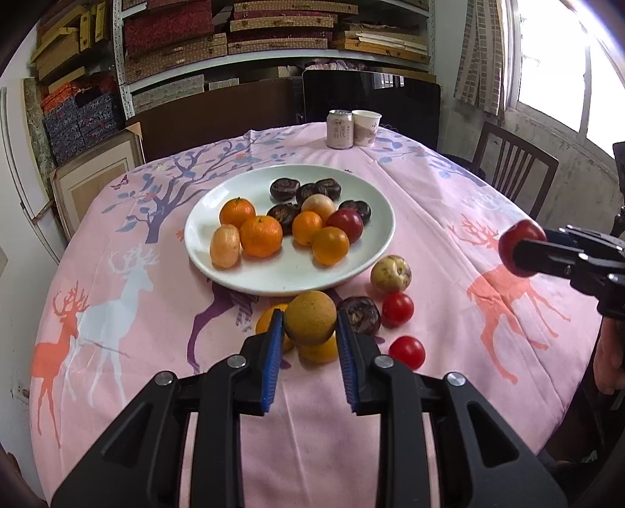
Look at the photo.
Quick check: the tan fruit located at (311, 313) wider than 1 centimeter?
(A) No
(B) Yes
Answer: B
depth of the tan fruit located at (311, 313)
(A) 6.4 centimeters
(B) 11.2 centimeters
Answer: B
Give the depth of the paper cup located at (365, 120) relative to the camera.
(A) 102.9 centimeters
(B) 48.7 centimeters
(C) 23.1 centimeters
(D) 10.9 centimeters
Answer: B
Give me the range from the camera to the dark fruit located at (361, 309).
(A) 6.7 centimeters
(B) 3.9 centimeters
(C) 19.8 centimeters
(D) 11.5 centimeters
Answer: C
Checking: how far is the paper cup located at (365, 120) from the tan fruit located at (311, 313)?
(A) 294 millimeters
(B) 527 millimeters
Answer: B
